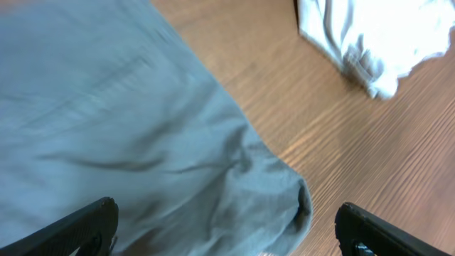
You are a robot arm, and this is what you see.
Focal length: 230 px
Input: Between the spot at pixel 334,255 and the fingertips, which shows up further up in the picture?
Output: the fingertips
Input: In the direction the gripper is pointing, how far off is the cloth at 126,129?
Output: 15.1 centimeters
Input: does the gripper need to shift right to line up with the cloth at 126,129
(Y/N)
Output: N
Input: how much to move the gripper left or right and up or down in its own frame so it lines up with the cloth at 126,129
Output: left by 10.9 centimeters, down by 3.7 centimeters
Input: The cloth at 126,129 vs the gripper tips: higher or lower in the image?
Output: higher
